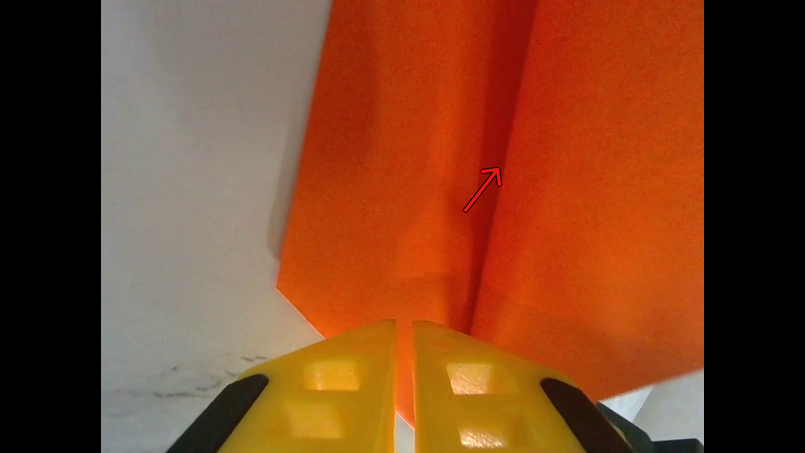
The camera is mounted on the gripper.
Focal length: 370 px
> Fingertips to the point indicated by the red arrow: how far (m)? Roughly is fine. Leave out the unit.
0.05
